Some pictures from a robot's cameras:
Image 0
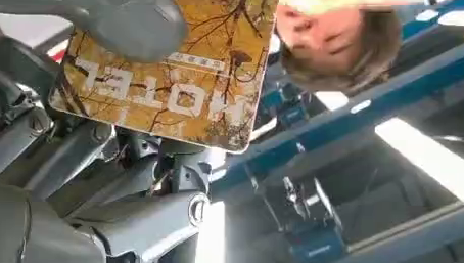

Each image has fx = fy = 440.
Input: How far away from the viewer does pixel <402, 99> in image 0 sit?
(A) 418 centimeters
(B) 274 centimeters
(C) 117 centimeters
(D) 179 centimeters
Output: (A) 418 centimeters
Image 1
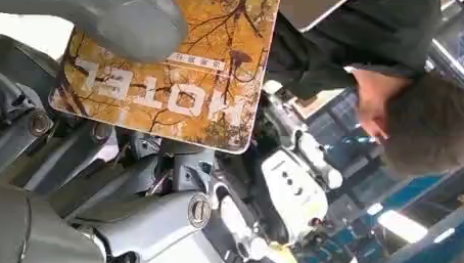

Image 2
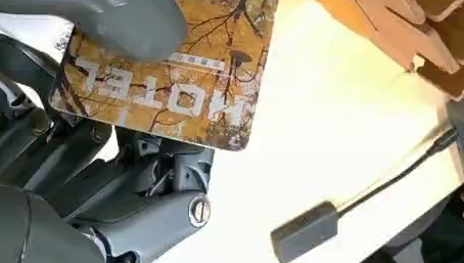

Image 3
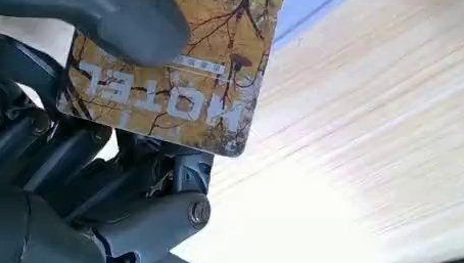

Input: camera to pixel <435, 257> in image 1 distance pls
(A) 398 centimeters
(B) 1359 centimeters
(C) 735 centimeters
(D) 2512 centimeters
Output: (A) 398 centimeters
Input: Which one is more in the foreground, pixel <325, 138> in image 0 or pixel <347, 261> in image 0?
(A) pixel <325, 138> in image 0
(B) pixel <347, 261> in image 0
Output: (B) pixel <347, 261> in image 0
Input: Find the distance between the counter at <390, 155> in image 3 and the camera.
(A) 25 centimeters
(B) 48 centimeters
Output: (A) 25 centimeters
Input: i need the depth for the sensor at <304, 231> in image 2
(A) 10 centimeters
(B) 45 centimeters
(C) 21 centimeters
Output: (B) 45 centimeters
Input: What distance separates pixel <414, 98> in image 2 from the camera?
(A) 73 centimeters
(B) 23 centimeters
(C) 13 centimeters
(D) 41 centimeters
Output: (D) 41 centimeters
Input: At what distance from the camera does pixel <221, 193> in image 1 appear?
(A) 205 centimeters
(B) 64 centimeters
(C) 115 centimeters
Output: (A) 205 centimeters
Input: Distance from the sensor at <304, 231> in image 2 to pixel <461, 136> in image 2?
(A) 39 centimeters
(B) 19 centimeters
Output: (B) 19 centimeters
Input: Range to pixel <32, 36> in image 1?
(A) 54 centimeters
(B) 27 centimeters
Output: (A) 54 centimeters
